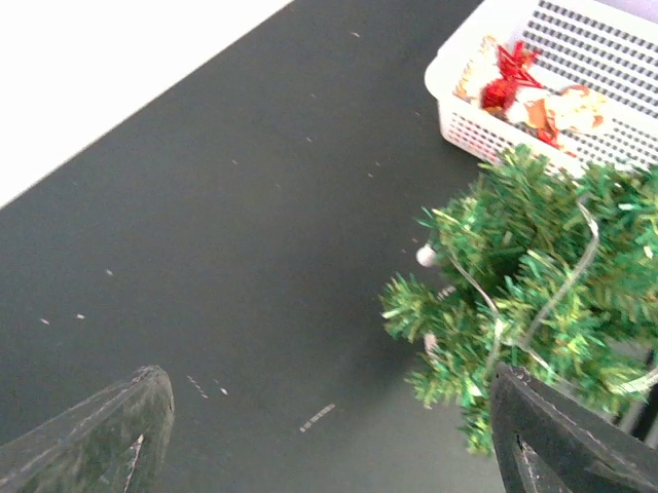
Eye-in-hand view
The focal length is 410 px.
[request] Distance, please: fingertips to the tree.
A) 96 millimeters
B) 174 millimeters
[reply] B)
